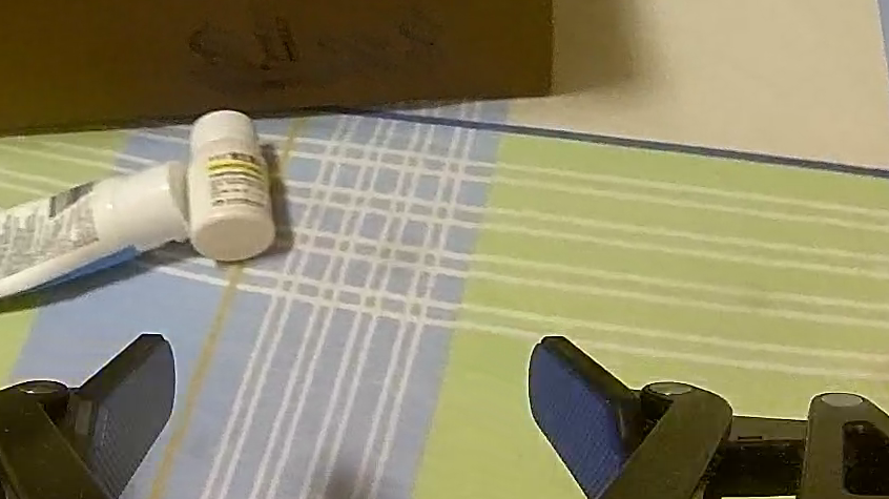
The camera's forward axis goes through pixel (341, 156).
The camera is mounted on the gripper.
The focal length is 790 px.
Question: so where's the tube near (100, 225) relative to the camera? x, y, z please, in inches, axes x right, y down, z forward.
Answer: (-3.4, 0.8, 10.2)

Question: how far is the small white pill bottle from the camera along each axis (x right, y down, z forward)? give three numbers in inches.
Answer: (-1.6, 0.3, 9.9)

